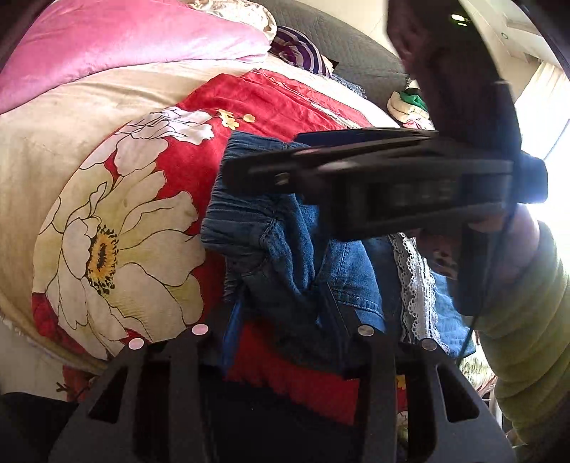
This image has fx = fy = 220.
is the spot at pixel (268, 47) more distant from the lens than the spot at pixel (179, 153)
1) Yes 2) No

1)

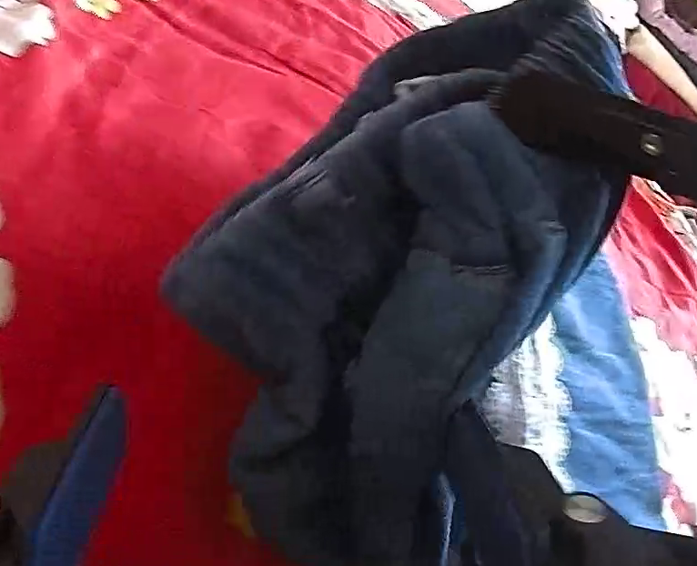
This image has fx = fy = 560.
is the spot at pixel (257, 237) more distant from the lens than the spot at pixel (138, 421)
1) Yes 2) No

2)

